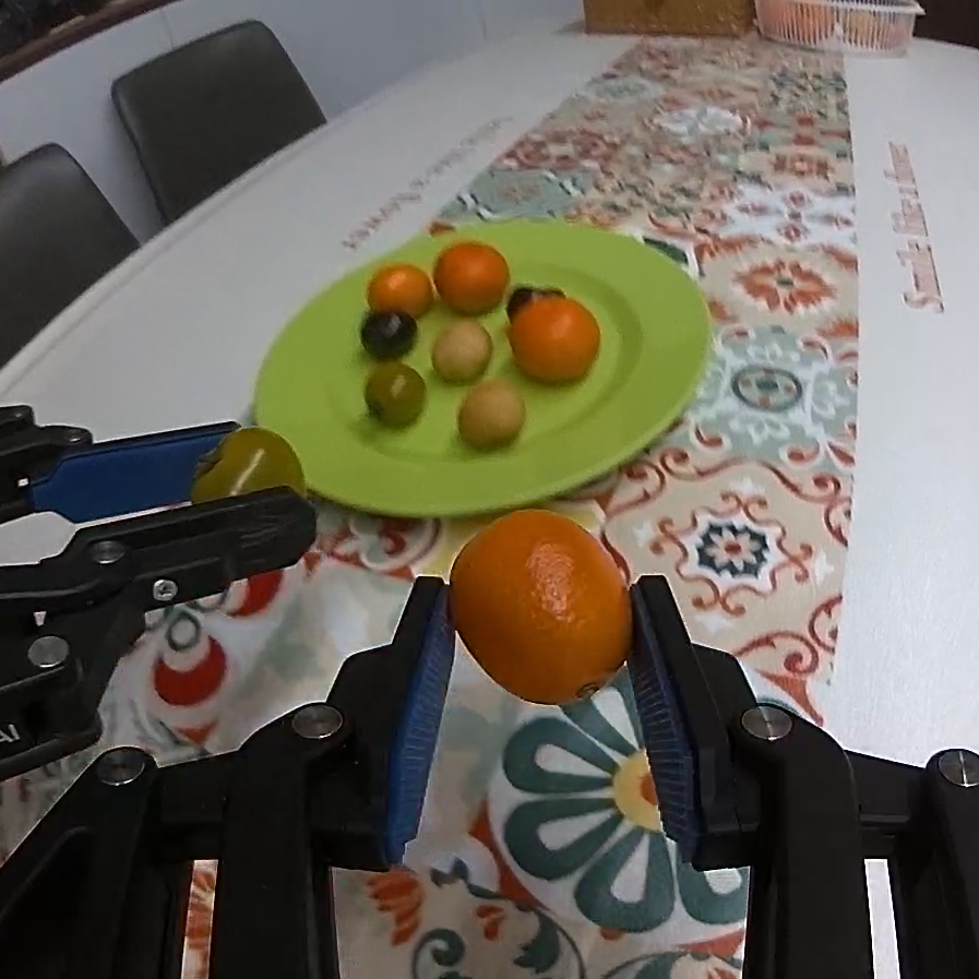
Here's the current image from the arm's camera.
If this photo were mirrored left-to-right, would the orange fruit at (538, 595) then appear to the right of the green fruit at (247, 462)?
no
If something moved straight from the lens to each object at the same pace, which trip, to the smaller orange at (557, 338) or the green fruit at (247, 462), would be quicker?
the green fruit
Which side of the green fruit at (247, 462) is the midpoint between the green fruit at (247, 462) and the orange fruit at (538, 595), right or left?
right
